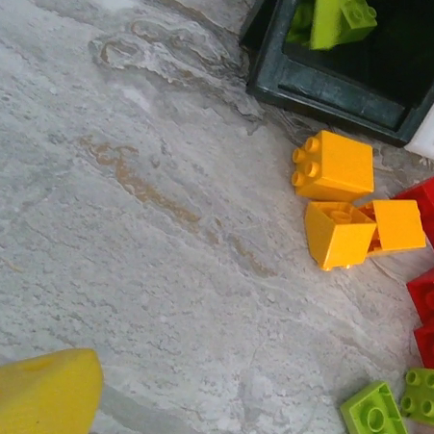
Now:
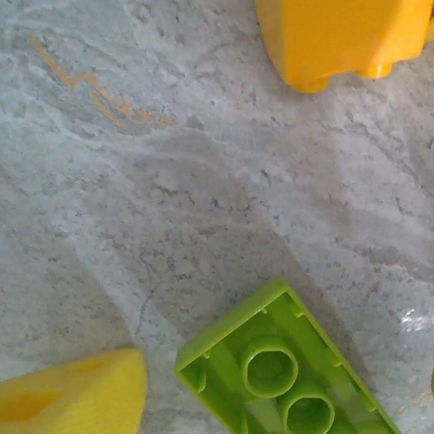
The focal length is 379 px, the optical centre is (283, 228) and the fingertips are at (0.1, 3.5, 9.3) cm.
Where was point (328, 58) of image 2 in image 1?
[337, 259]
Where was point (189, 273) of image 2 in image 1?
[274, 338]
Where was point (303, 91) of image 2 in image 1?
[324, 269]
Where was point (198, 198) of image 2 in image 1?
[281, 306]
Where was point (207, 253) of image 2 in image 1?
[282, 330]
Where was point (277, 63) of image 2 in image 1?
[317, 258]
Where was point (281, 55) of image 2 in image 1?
[323, 254]
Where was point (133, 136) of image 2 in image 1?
[261, 277]
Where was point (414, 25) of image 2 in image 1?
[362, 252]
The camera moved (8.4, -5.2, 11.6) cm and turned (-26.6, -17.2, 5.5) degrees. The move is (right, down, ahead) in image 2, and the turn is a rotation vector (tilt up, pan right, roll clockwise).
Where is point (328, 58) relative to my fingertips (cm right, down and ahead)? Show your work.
In image 1: (337, 259)
Lens distortion: small
Corrected for the turn = (337, 259) rotated by (26.6, 17.2, -5.5) degrees = (468, 55)
Disparity in x = 468 − 328 = 140 px
Pixels from centre = 468 − 283 = 185 px
Depth = (focal length × move right − pixels from centre × move ahead) / disparity = (379 × 8.4 − 185 × 11.6) / 140 = (3183.6 − 2146) / 140 = 1037.6 / 140 = 7.4 cm
Right of the camera = (x − centre x) × depth / focal length = (328 − 283) × 7.4 / 379 = 0.9 cm
Down from the camera = (y − centre y) × depth / focal length = (58 − 228) × 7.4 / 379 = -3.3 cm
From the fingertips = (right, down, depth) − fingertips = (0.9, -3.3, 7.4) − (0.1, 3.5, 9.3) = (0.8, -6.8, -1.9) cm
Would closing now pinch that exact spot? no
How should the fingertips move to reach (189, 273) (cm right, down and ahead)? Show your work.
In image 1: (274, 338)
Lens distortion: small
Corrected for the turn = (274, 338) rotated by (26.6, 17.2, -5.5) degrees = (394, 153)
Disparity in x = 394 − 189 = 205 px
Pixels from centre = 394 − 283 = 111 px
Depth = (focal length × move right − pixels from centre × move ahead) / disparity = (379 × 8.4 − 111 × 11.6) / 205 = (3183.6 − 1287.6) / 205 = 1896 / 205 = 9.2 cm
Right of the camera = (x − centre x) × depth / focal length = (189 − 283) × 9.2 / 379 = -2.3 cm
Down from the camera = (y − centre y) × depth / focal length = (273 − 228) × 9.2 / 379 = 1.1 cm
From the fingertips = (right, down, depth) − fingertips = (-2.3, 1.1, 9.2) − (0.1, 3.5, 9.3) = (-2.4, -2.4, -0.1) cm
Would closing now pinch that exact spot? no
